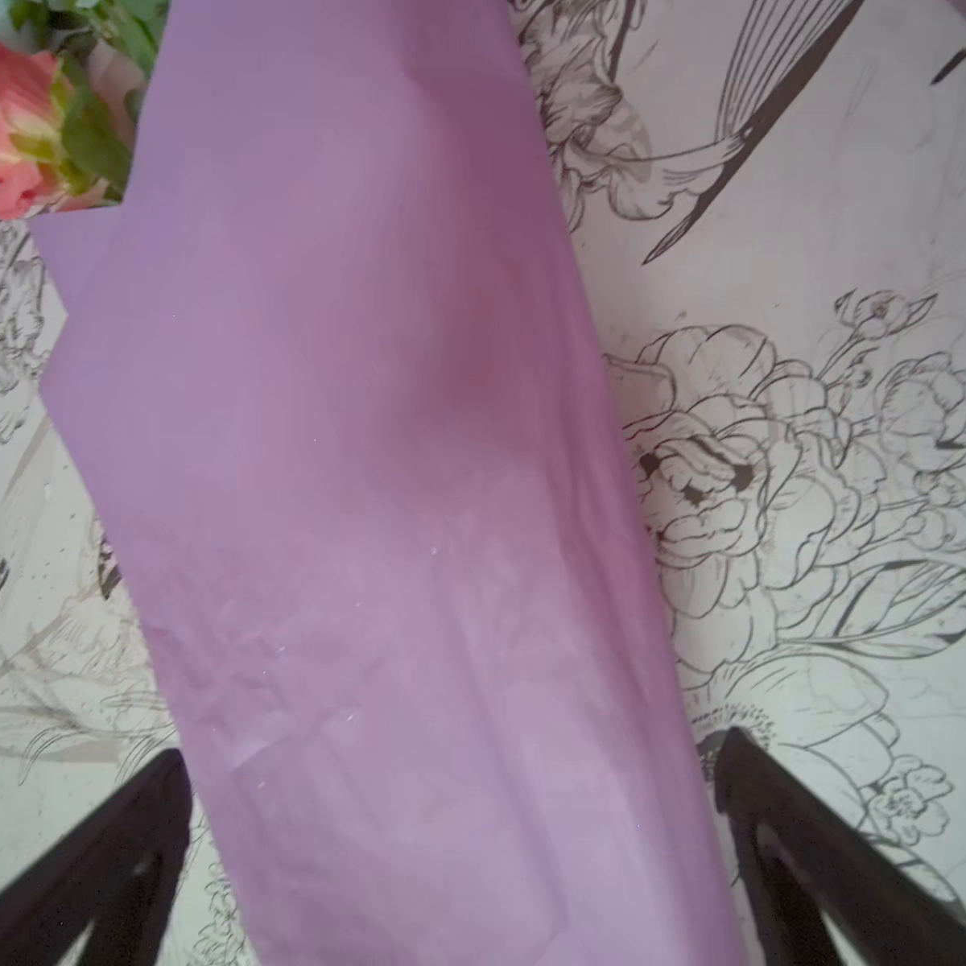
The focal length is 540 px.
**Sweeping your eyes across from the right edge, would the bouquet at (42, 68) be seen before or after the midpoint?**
after

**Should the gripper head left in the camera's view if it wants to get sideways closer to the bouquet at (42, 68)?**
yes

